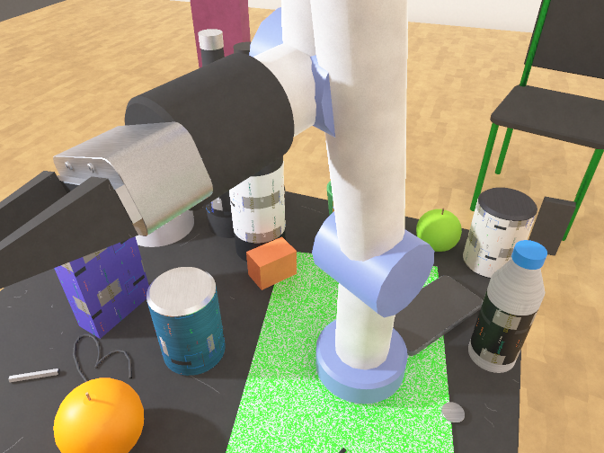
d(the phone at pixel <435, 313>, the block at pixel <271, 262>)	22.1 cm.
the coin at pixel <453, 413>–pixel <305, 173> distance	202.2 cm.
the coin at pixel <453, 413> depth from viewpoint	51.8 cm.
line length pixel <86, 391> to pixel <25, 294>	27.7 cm.
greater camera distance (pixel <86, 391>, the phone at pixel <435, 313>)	The phone at pixel <435, 313>.
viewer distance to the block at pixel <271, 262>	64.6 cm.
